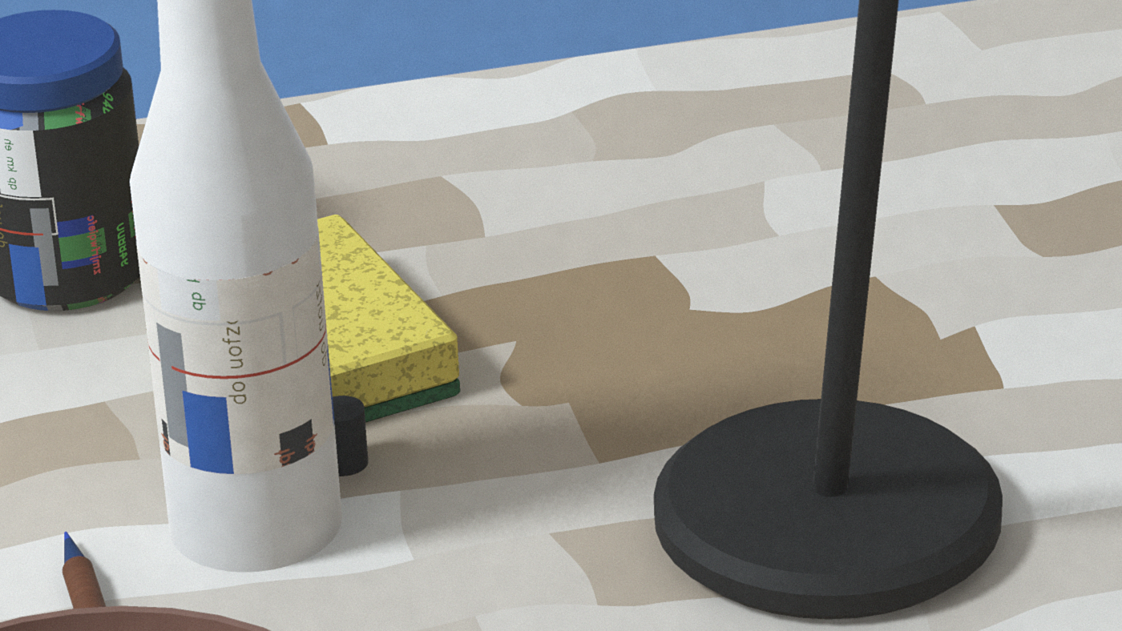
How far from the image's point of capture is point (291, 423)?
1.155m

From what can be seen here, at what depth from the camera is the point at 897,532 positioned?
1.152 m

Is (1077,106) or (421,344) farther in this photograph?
(1077,106)

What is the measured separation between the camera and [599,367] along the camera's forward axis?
4.216 ft

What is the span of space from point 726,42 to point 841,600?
1.444ft

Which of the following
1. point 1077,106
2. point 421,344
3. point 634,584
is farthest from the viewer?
point 1077,106

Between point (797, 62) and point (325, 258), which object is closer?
point (325, 258)

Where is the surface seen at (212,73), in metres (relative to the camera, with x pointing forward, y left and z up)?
(1.098, 0.111, 0.077)

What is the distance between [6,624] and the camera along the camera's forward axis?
1062 millimetres

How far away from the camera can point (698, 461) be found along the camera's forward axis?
119.4 cm

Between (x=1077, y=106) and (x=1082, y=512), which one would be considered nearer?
(x=1082, y=512)

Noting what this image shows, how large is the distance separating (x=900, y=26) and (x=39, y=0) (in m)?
1.746

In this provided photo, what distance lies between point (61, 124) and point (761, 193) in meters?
0.289

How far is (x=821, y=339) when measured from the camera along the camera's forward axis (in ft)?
4.252

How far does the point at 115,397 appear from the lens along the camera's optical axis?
1279 mm

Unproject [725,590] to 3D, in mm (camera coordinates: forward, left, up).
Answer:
(1146, -55, -91)

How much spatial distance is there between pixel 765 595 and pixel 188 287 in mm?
214

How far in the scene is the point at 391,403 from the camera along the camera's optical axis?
125.8cm

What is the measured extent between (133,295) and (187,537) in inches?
7.35

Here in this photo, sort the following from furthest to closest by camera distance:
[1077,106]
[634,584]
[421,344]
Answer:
1. [1077,106]
2. [421,344]
3. [634,584]

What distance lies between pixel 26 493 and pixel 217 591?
0.097m

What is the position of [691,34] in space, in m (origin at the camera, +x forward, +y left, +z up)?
(3.038, -0.114, 0.248)

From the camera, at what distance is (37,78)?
128.3 cm
